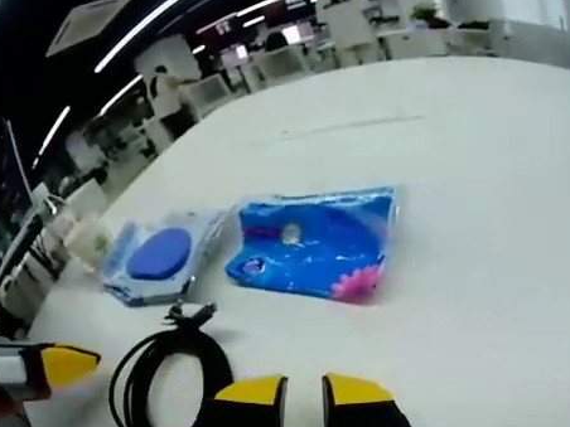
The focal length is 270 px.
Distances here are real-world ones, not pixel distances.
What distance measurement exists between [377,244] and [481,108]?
33.0cm

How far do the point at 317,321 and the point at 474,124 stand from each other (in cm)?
32.7

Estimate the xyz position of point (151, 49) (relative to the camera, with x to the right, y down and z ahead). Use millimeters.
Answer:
(-2114, -2692, 3304)

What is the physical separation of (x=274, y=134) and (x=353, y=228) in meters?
0.335

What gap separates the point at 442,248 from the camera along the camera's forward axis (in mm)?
166

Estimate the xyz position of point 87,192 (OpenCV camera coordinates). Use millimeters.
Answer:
(-1441, -210, 1570)

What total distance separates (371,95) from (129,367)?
0.577m

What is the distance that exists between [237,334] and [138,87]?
4.681m

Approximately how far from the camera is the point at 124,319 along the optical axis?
0.775 feet

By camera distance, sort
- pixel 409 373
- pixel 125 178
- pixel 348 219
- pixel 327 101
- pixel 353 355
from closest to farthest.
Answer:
pixel 409 373 → pixel 353 355 → pixel 348 219 → pixel 327 101 → pixel 125 178

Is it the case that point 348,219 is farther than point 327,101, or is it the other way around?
point 327,101

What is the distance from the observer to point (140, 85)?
354.7cm

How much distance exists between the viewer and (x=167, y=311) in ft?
0.724

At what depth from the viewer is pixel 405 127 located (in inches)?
12.83

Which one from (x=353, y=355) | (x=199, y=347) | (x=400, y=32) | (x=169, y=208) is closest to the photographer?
(x=353, y=355)

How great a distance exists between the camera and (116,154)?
3.725 meters

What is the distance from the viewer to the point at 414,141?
29.0cm

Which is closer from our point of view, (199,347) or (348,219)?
(199,347)

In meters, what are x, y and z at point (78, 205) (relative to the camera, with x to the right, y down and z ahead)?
(-1.472, -0.111, 1.499)

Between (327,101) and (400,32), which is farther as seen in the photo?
(400,32)

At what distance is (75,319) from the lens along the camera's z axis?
0.929 ft

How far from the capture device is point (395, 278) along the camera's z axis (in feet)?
0.538

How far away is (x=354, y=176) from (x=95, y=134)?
4.925 m
